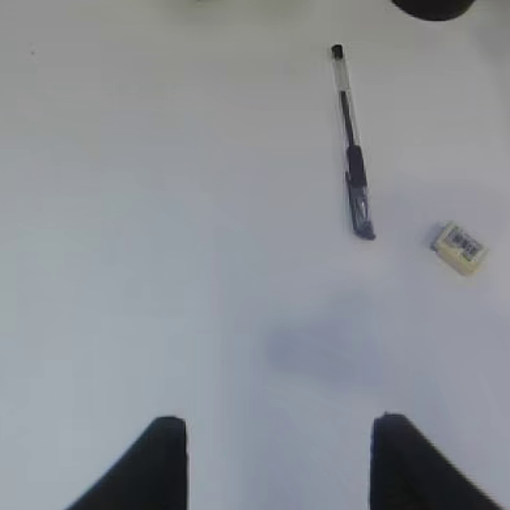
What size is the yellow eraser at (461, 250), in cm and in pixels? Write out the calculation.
Real size ≈ 3.2 cm
Opposite edges: (441, 234), (479, 265)
Apparent size = √((479 − 441)² + (265 − 234)²) = 49 px
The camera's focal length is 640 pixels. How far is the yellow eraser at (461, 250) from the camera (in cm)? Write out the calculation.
Distance = focal length × real size ÷ apparent size = 640 × 3.2 ÷ 49 = 41.8 cm
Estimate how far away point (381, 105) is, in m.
0.460
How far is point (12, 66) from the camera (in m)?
0.421
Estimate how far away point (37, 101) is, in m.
0.416
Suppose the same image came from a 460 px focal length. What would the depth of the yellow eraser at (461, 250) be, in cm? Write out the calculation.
Distance = focal length × real size ÷ apparent size = 460 × 3.2 ÷ 49 = 30.0 cm
